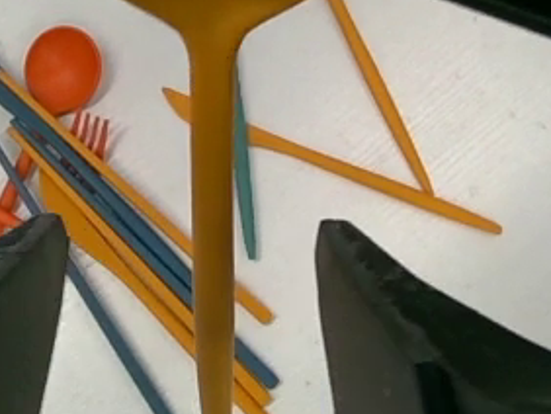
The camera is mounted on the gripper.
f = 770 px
Input: Determine whether the spot at pixel 114,82 is positioned at a distance of less than 6 inches from the camera. Return a boolean.
Output: False
Input: Out of the spot at pixel 79,49 and the spot at pixel 397,295, which is closer in?
Output: That would be the spot at pixel 397,295.
Input: Would you say the spot at pixel 393,49 sits under 30 inches away from the camera? Return a boolean.
Output: True
Input: Between the spot at pixel 401,340 and the spot at pixel 114,82, what's the distance?
Output: Around 13.1 inches.
Input: The spot at pixel 397,295 to the spot at pixel 393,49, how far?
Output: Estimated: 12.8 inches.
Input: From the camera, how far is the spot at pixel 516,258?
Output: About 15.8 inches.
